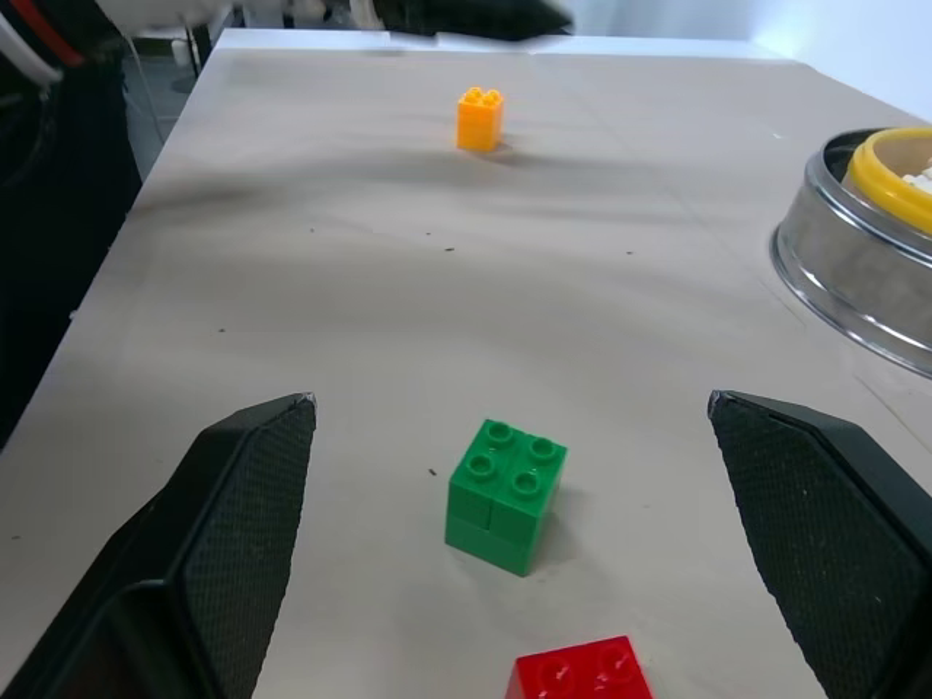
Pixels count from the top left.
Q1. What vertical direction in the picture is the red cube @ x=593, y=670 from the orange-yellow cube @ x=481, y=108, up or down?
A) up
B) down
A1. B)

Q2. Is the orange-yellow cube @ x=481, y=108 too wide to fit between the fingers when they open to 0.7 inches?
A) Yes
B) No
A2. A)

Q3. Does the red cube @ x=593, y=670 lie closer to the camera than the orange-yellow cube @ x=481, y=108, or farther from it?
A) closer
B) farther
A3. A)

